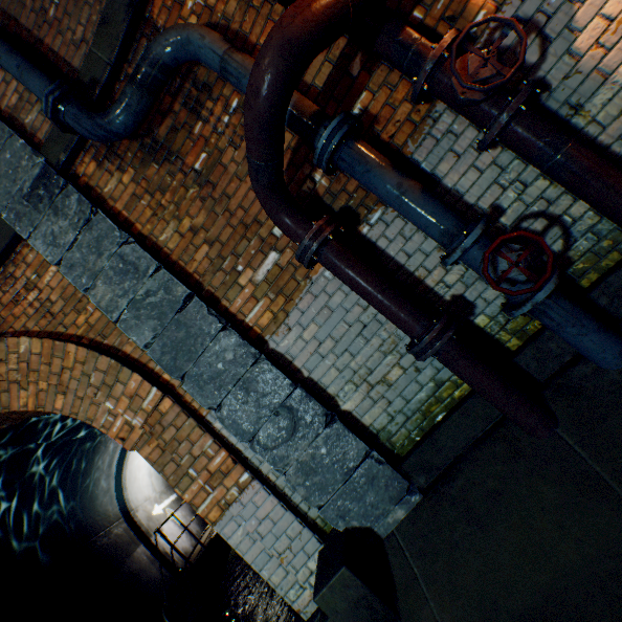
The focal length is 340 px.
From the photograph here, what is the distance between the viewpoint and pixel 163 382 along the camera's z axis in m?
3.01

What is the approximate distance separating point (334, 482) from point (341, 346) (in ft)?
3.48

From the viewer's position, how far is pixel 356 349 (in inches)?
107

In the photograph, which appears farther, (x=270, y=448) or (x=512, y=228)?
(x=270, y=448)

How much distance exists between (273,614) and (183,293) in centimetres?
510

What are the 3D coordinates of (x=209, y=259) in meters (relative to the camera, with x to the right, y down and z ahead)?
(-0.89, -0.46, 2.94)

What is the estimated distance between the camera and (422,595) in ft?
6.98

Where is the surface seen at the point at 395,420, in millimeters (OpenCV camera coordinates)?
(677, 882, 2709)

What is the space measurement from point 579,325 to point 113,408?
3.51 m

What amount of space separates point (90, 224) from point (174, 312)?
111 cm

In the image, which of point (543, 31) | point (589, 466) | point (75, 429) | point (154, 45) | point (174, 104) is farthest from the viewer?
point (75, 429)

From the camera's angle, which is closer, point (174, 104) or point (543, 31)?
point (543, 31)

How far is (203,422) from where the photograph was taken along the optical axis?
9.55ft

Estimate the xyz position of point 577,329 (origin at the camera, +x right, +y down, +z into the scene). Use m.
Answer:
(1.55, 0.11, 1.99)

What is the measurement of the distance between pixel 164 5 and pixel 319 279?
2550 millimetres

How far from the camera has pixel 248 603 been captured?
6073 mm

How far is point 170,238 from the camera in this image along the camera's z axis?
300 cm

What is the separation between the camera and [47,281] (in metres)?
3.18

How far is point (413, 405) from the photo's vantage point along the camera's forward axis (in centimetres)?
267

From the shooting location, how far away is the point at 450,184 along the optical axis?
2.36 m

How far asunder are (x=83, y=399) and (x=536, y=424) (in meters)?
3.64

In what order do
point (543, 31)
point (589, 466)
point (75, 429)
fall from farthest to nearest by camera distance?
point (75, 429) → point (543, 31) → point (589, 466)
